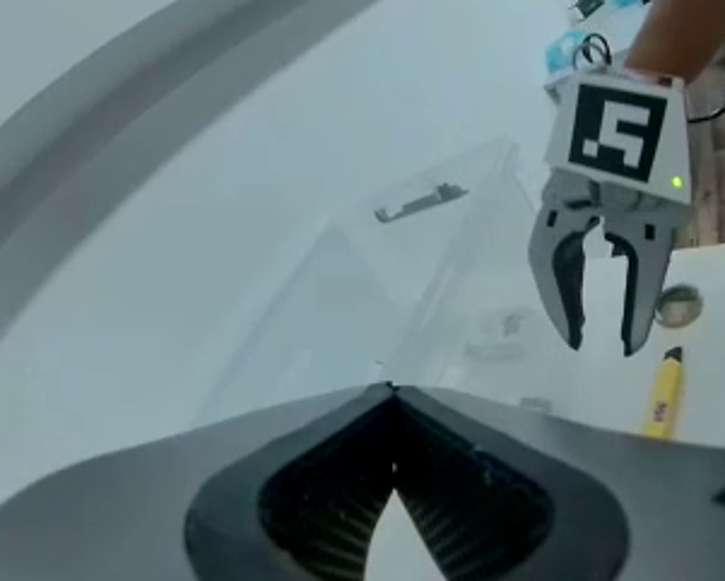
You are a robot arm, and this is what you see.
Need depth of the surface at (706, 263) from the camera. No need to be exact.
The surface at (706, 263) sits about 34 cm away.
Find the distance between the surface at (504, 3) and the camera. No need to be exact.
Somewhere near 97 cm.
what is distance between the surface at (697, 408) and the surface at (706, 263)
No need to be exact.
Close to 18 cm.
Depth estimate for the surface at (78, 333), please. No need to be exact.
Somewhere near 51 cm.
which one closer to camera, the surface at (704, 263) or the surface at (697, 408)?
Pretty sure it's the surface at (697, 408).
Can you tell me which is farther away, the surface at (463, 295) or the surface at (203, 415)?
I'd go with the surface at (203, 415).
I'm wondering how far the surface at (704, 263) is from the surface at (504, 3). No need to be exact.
Approximately 118 cm.
